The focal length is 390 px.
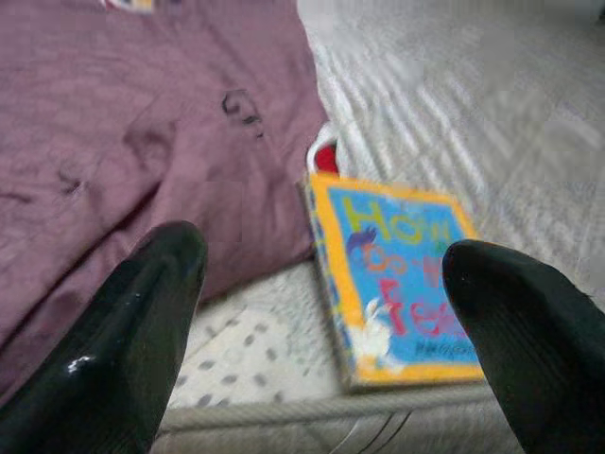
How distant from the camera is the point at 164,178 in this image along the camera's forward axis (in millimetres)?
217

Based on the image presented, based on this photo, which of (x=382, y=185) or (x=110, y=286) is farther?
(x=382, y=185)

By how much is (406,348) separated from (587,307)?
193 mm

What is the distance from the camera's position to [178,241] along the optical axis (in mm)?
87

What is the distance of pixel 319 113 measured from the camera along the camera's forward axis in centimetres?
41.5

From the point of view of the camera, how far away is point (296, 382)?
0.23 meters

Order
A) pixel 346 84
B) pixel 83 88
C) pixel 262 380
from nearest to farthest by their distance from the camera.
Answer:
pixel 262 380, pixel 83 88, pixel 346 84

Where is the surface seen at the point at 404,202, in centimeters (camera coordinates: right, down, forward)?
(9.4, -2.2, 36.1)

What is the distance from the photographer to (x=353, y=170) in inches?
15.86

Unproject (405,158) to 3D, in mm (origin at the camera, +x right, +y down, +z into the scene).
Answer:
(116, -78, 441)

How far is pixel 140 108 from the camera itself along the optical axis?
0.36 m

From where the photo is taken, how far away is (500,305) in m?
0.08

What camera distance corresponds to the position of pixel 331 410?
220 mm

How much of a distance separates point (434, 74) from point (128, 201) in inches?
23.90

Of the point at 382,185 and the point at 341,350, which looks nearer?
the point at 341,350

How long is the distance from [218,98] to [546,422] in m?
0.40

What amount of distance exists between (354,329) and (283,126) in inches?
8.90

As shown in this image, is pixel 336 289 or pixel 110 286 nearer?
pixel 110 286

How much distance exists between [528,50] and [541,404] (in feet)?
3.64

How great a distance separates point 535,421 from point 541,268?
0.03m

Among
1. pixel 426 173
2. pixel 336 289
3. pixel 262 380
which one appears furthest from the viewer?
pixel 426 173

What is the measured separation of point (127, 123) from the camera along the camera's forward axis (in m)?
0.34

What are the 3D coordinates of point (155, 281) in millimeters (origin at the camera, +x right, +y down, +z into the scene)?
(-27, 10, 70)
